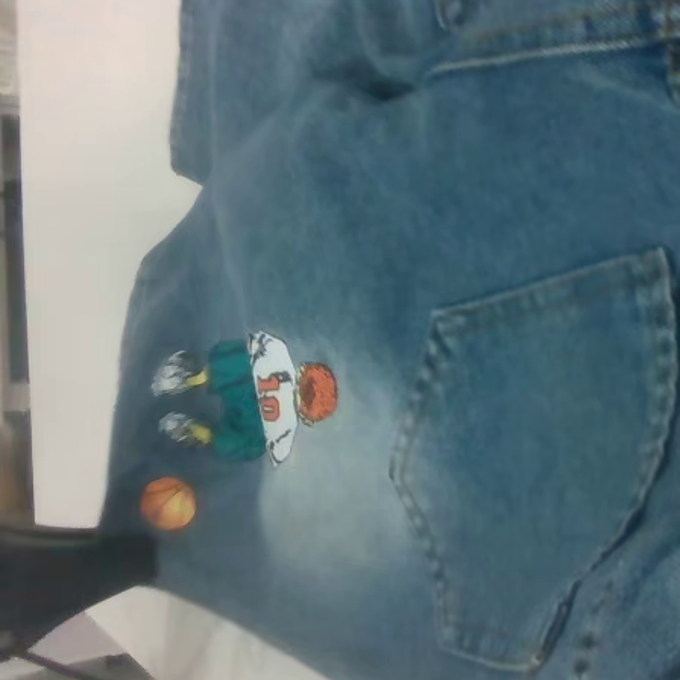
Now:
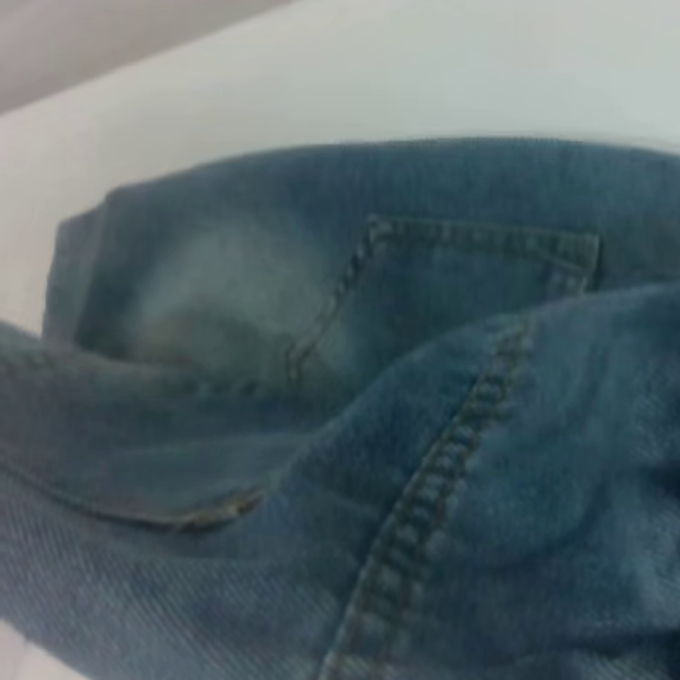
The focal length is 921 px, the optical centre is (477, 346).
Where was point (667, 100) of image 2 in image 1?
out of view
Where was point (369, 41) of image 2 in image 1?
out of view
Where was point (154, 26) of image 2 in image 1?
out of view
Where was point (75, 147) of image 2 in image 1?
out of view
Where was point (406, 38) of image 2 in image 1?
out of view
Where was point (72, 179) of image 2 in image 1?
out of view
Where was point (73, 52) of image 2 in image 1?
out of view
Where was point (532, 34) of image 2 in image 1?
out of view
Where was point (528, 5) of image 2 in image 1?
out of view
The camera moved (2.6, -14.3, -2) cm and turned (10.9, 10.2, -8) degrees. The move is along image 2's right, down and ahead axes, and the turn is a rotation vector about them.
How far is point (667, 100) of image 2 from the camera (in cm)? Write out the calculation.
Match in image 1: out of view, so can't triangulate
Estimated depth ≈ 30.1 cm
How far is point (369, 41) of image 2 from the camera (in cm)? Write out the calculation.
Match in image 1: out of view, so can't triangulate
Estimated depth ≈ 41.7 cm
